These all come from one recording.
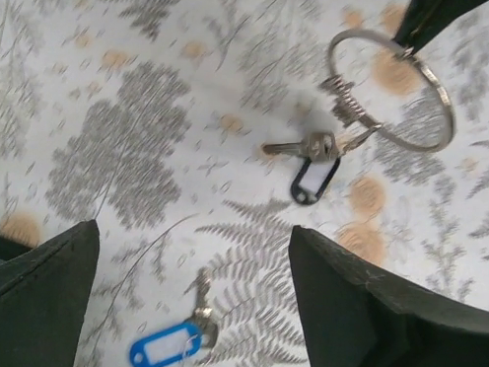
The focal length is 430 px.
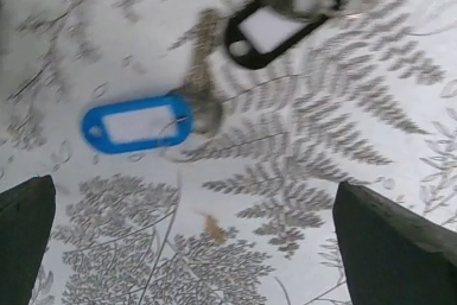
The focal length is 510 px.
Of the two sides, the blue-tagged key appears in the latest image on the left.
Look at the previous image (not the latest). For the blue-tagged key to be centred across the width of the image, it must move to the right.
